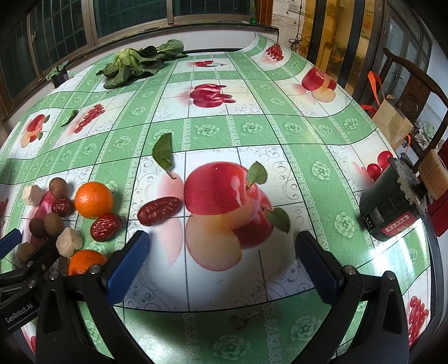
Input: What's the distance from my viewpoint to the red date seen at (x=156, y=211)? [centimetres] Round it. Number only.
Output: 11
